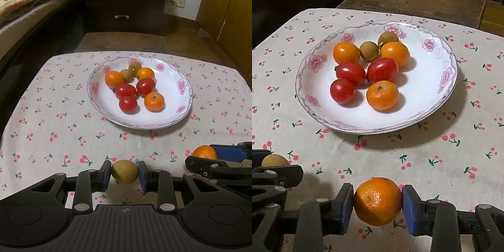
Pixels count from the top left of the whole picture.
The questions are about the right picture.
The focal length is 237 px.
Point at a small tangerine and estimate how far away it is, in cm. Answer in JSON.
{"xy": [378, 201], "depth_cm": 13.4}
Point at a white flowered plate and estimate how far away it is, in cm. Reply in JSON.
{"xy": [415, 102], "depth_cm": 25.3}
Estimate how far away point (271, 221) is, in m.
0.074
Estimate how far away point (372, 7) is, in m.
0.404
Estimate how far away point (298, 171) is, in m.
0.187
